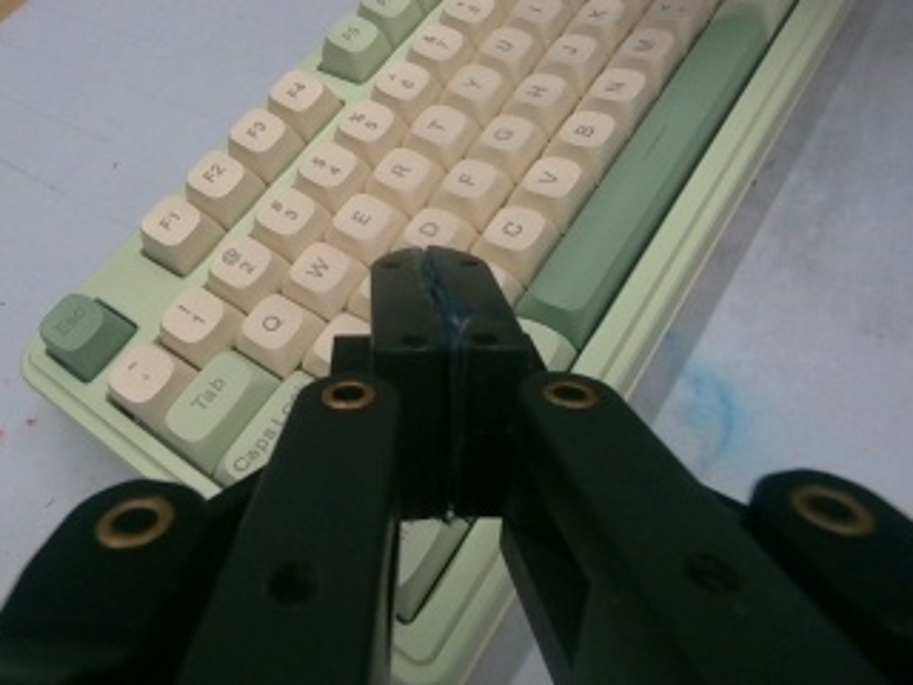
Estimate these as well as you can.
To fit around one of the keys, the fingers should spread 17 mm.
